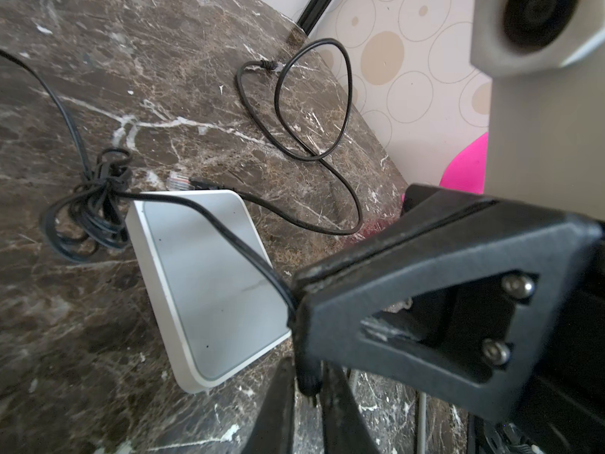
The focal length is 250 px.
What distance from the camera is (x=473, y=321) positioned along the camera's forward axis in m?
0.083

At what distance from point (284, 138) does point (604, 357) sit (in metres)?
0.301

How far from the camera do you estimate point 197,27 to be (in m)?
0.308

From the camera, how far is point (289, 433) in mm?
64

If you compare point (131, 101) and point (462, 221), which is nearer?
point (462, 221)

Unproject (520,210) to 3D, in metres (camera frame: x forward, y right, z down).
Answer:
(0.076, 0.066, -0.005)

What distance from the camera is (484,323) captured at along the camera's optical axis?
0.264ft

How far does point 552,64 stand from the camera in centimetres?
7.0

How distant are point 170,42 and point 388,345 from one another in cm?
32.1

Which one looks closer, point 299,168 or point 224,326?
point 224,326

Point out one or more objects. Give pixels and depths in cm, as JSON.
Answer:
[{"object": "white switch", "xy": [207, 283], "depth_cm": 14.1}]

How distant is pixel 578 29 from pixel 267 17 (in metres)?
0.555

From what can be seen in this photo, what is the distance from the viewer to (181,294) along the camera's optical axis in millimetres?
130

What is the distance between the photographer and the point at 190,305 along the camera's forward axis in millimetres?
130

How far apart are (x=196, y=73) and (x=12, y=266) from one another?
0.731ft

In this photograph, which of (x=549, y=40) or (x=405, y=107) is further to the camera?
(x=405, y=107)

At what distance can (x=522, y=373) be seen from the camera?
0.078 metres

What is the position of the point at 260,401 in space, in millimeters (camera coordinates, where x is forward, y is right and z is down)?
(152, -25, 97)
